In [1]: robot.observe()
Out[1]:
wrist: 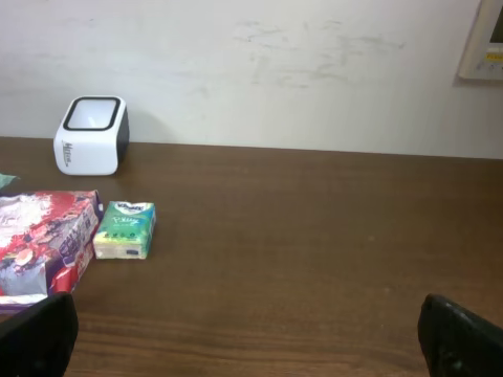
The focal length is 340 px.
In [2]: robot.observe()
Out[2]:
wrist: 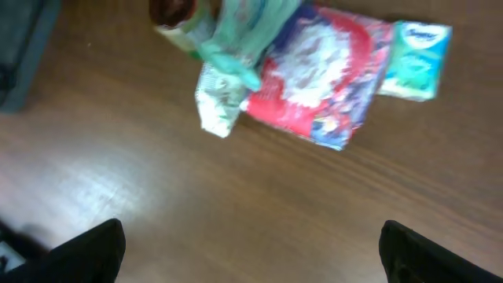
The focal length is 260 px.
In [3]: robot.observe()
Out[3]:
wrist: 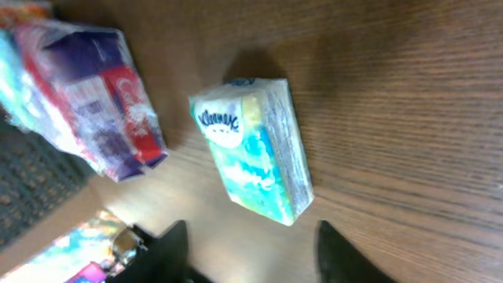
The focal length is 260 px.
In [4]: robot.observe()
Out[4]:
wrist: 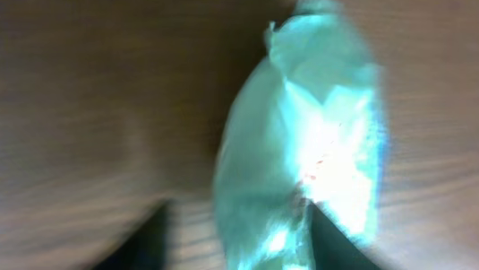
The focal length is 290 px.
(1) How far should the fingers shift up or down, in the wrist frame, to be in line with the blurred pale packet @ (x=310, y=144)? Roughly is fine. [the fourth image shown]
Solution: up: 26 mm
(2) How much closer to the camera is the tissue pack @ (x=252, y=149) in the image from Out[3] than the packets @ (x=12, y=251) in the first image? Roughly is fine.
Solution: 153 mm
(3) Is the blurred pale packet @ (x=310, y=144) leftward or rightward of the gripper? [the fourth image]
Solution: right
